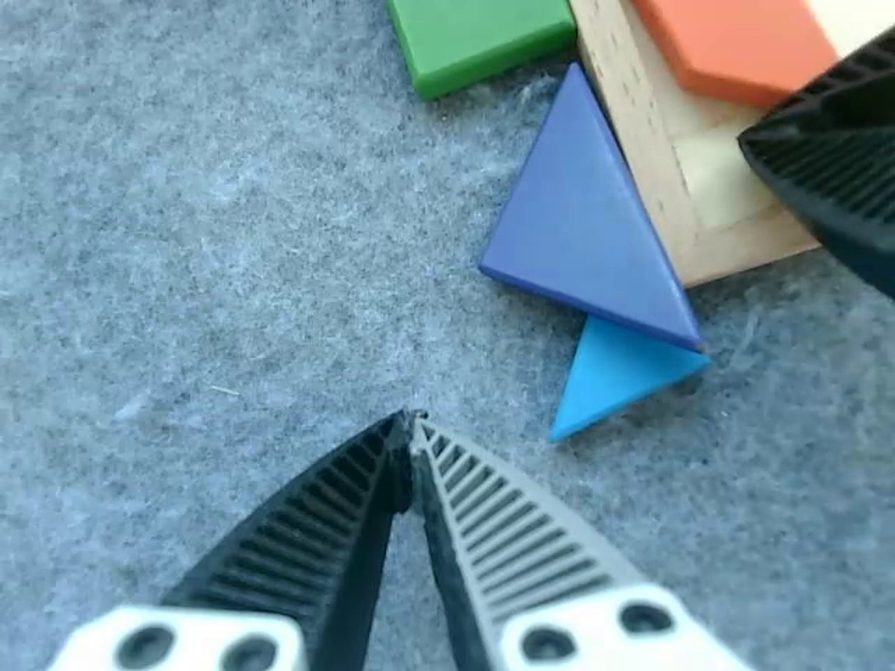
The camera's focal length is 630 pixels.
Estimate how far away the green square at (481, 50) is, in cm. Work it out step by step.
Physical size ≈ 3.7 cm
Endpoints: (403, 50), (574, 50)
Size in the image = 574 − 403 = 171 px
Depth = focal length × physical size ÷ size in the image = 630 × 3.7 ÷ 171 = 13.6 cm
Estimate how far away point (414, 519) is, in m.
0.134
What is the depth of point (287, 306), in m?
0.143
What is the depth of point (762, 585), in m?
0.123
